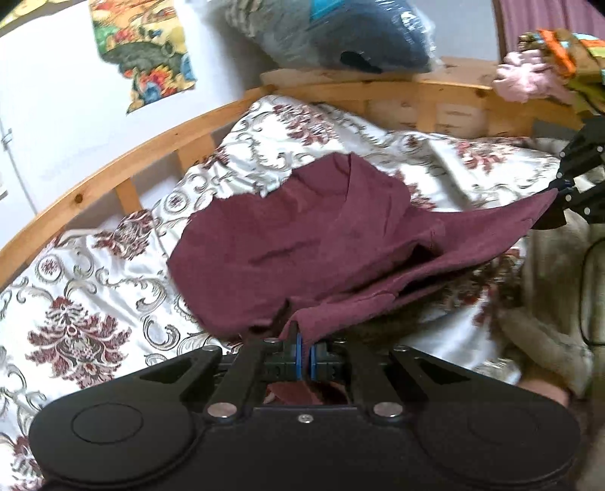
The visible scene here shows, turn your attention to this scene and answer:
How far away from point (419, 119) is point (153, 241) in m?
0.69

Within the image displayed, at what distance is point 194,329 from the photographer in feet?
1.19

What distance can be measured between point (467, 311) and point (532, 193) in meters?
0.32

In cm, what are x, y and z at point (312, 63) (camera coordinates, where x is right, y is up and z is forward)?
(1.7, 52.7, 62.1)

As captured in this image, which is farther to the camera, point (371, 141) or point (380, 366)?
point (371, 141)

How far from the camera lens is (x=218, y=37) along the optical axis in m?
0.64

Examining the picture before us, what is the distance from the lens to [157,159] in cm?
57.8

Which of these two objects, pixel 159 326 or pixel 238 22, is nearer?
pixel 159 326

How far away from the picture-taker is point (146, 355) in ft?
1.06

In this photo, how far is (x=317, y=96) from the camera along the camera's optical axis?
0.72 meters

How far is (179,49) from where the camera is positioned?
56.5 cm

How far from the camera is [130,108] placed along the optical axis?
0.53 meters

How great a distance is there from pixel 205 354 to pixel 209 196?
0.54 m

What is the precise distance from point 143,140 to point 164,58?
0.24 meters

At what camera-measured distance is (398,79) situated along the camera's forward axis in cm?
57.7

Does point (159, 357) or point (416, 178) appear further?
point (416, 178)

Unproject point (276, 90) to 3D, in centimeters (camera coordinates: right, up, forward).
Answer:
(-9.3, 54.7, 78.7)

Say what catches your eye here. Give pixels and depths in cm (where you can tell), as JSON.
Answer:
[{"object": "floral satin bedspread", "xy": [76, 295], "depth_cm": 35.5}, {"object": "dark maroon knit garment", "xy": [302, 246]}, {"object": "curved pine bed rail", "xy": [125, 162], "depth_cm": 51.1}]
